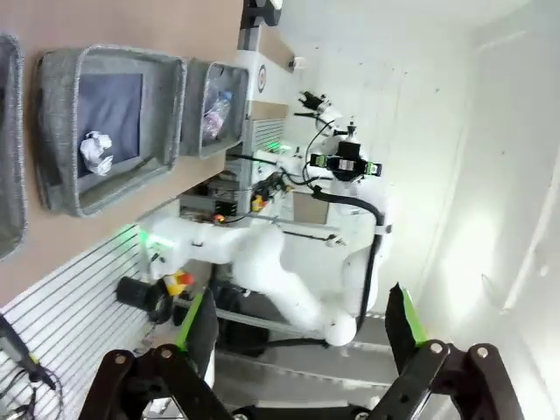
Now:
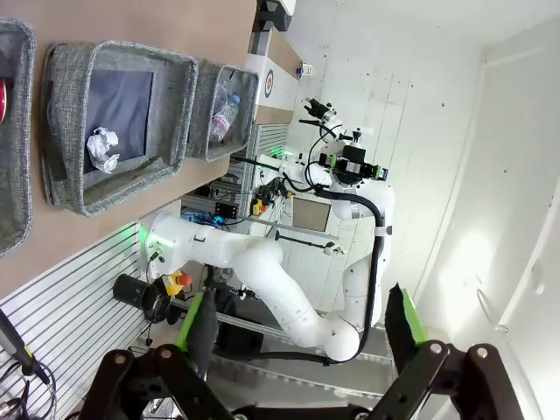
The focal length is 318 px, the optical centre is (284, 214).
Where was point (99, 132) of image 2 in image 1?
[92, 136]
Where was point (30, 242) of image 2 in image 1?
[28, 247]
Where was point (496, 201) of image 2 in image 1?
[495, 185]
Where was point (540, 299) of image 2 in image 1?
[543, 282]
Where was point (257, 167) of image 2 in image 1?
[255, 163]
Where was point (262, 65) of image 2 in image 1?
[254, 60]
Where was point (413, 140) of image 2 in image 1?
[409, 128]
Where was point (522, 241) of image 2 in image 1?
[523, 223]
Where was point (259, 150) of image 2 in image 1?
[255, 145]
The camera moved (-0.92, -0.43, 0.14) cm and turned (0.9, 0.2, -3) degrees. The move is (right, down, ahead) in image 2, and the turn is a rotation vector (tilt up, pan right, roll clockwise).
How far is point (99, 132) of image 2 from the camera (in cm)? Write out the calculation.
Match in image 1: (92, 136)
Lens distortion: too large to triangulate
Depth by eye ≈ 40.3 cm
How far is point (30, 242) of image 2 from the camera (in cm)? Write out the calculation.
Match in image 1: (28, 247)
Lens distortion: too large to triangulate
Depth by eye ≈ 32.9 cm
